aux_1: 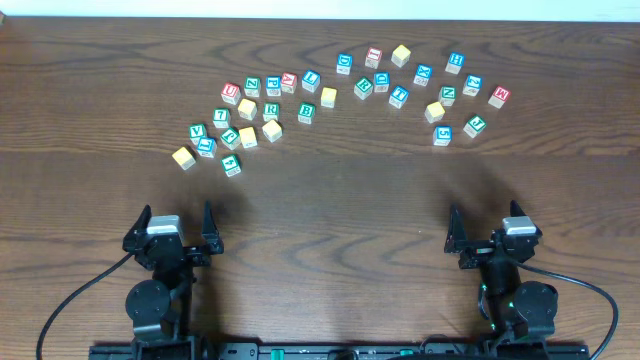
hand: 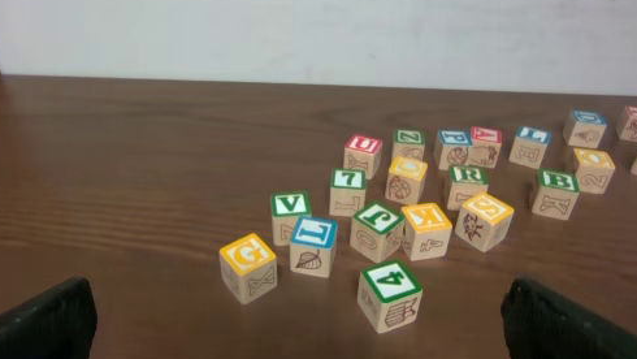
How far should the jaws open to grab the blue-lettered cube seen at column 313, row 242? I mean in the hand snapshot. about 3.1 cm
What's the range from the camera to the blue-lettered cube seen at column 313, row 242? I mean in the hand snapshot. about 29.9 cm
